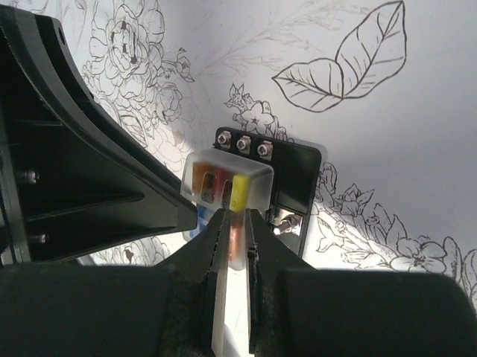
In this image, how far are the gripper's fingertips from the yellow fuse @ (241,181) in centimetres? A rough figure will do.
2 cm
